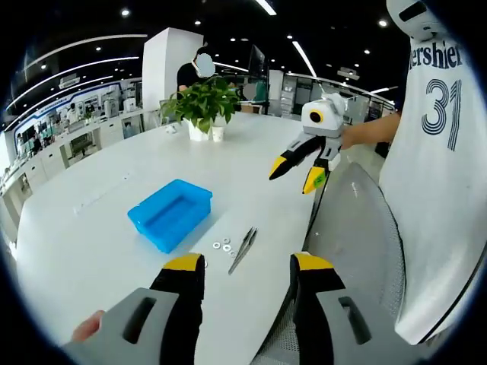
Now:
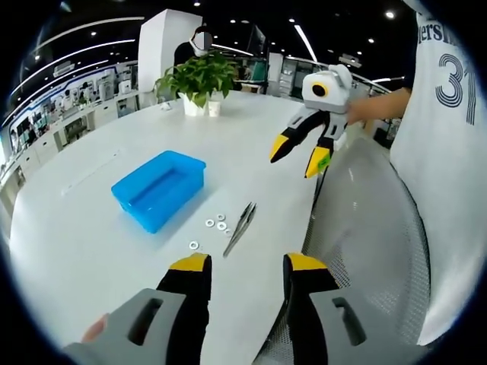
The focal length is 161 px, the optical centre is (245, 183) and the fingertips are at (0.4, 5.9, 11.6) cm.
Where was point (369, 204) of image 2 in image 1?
[359, 223]
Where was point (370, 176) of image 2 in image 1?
[361, 199]
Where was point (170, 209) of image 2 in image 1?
[181, 233]
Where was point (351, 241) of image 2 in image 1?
[341, 257]
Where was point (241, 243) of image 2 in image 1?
[244, 262]
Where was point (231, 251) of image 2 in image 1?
[235, 269]
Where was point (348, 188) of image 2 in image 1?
[341, 209]
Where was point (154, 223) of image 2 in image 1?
[168, 245]
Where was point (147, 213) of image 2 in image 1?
[160, 235]
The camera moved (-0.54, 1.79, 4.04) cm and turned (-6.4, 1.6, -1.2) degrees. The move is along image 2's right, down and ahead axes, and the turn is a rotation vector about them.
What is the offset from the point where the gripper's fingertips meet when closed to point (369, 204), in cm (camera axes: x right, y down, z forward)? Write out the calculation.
Same point in image 1: (359, 223)
Lens distortion: too large to triangulate
Depth ≈ 20.5 cm
Right of the camera ≈ 20.3 cm
Down from the camera ≈ 3.4 cm
Offset = (right, down, depth) - fingertips = (20.3, 3.4, 20.5) - (0.4, 5.9, 11.6) = (19.9, -2.5, 8.9) cm
Between the fingers? no
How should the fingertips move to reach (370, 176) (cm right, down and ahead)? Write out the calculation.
Same point in image 1: (361, 199)
Lens distortion: too large to triangulate
Depth ≈ 22.9 cm
Right of the camera ≈ 23.0 cm
Down from the camera ≈ -1.3 cm
Offset = (right, down, depth) - fingertips = (23.0, -1.3, 22.9) - (0.4, 5.9, 11.6) = (22.6, -7.2, 11.3) cm
Between the fingers? no
